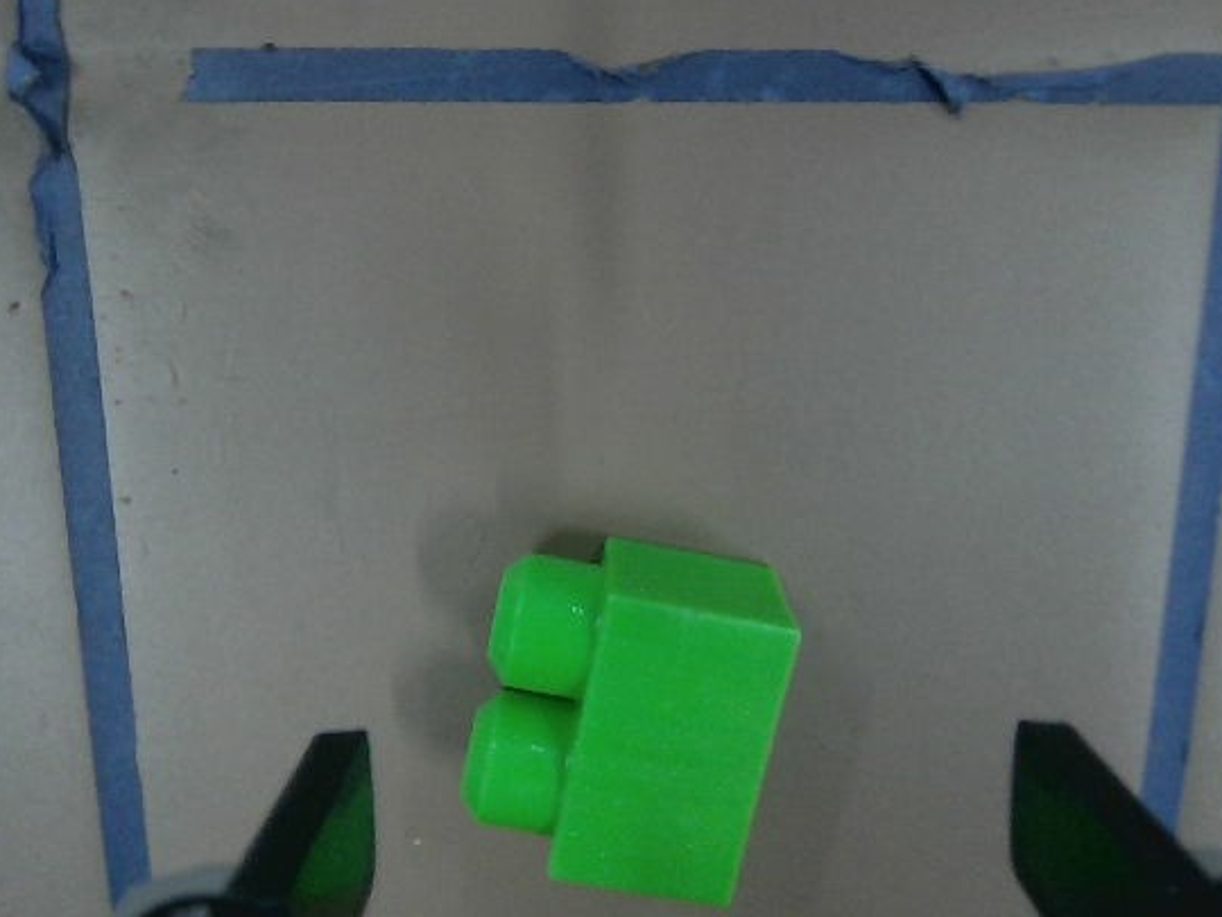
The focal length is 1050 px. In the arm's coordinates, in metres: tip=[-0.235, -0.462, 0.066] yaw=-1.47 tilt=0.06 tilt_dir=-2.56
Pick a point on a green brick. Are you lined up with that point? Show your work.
Green brick: at (641, 662)
Spot straight below the gripper: (666, 647)
Offset right in the picture ~ -0.004 m
Offset up in the picture ~ -0.004 m
Picture right, in the arm's axes = (cos(yaw), sin(yaw)) = (cos(-1.47), sin(-1.47)) = (0.101, -0.995)
Picture up, in the arm's axes = (-sin(yaw), cos(yaw)) = (0.995, 0.101)
Move = offset right * picture right + offset up * picture up = -0.004 * (0.101, -0.995) + (-0.004) * (0.995, 0.101) = (-0.004, 0.004) m
New position = tip + move = (-0.235, -0.462) + (-0.004, 0.004) = (-0.239, -0.458) m
Length of the move = sqrt((-0.004)**2 + 0.004**2) = 0.006 m
Lined up (within 0.02 m)? 0.006 < 0.02, so yes
